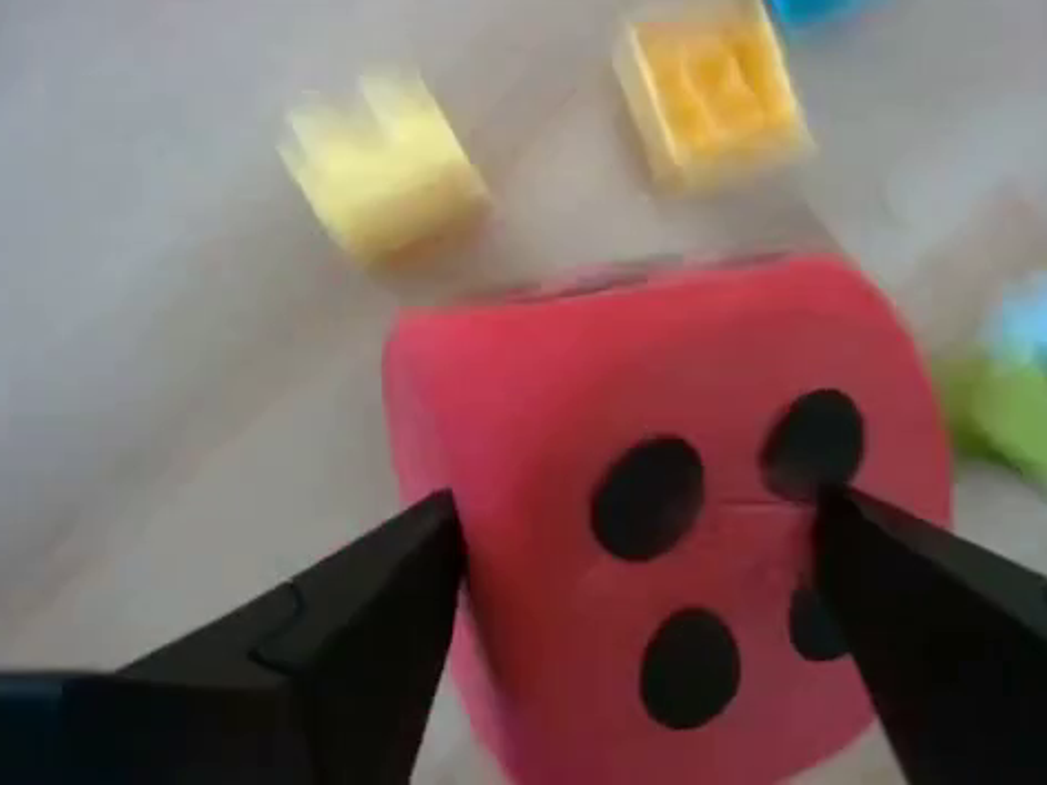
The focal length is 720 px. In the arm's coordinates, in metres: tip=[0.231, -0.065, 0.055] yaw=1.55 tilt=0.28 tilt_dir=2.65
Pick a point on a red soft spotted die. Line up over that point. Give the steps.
Red soft spotted die: pixel (628, 415)
Spot straight below the gripper: (649, 517)
Offset right in the image ≈ -0.006 m
Offset up in the image ≈ 0.018 m
Image right, in the arm's axes = (cos(yaw), sin(yaw)) = (cos(1.55), sin(1.55)) = (0.021, 1.000)
Image up, in the arm's axes = (-sin(yaw), cos(yaw)) = (-1.000, 0.021)
Move = offset right × image right + offset up × image up = -0.006 × (0.021, 1.000) + 0.018 × (-1.000, 0.021) = (-0.018, -0.006) m
Target = tip + move = (0.231, -0.065) + (-0.018, -0.006) = (0.213, -0.071) m
Length of the move = √((-0.018)² + (-0.006)²) = 0.019 m
Lined up before the move (within 0.02 m)? 0.019 < 0.02, so yes
